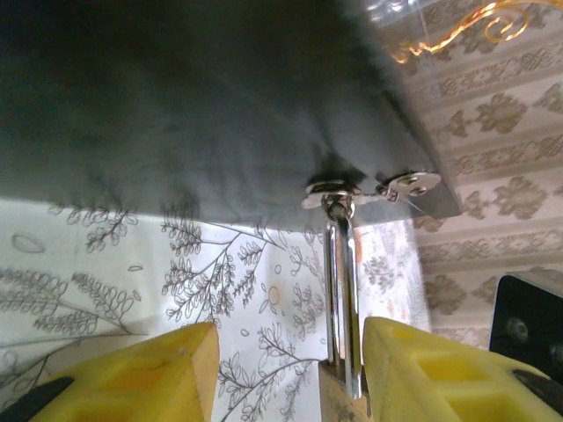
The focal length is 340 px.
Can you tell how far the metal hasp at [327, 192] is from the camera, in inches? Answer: approx. 4.2 inches
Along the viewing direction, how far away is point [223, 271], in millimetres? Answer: approx. 136 millimetres
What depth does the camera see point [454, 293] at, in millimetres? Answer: approx. 568 millimetres
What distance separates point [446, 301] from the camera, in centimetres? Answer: approx. 57.3 centimetres
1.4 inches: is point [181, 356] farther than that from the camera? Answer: yes
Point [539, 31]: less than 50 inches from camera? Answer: yes
